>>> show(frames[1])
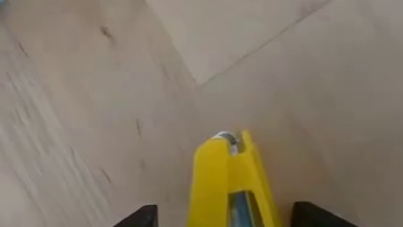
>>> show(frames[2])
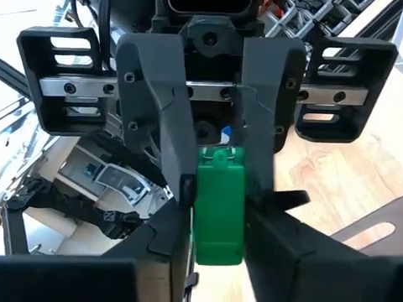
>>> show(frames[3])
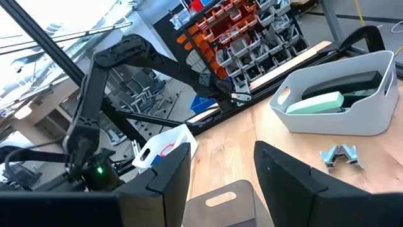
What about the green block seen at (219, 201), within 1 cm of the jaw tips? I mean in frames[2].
No.

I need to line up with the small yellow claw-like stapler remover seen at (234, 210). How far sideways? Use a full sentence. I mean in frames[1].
Laterally, the small yellow claw-like stapler remover seen at (234, 210) lies away from the gripper tips by 0.2 cm to the right.

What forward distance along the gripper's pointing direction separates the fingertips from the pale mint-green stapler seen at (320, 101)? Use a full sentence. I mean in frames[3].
For the fingertips to be even with the pale mint-green stapler seen at (320, 101), the arm must advance 28.5 cm.

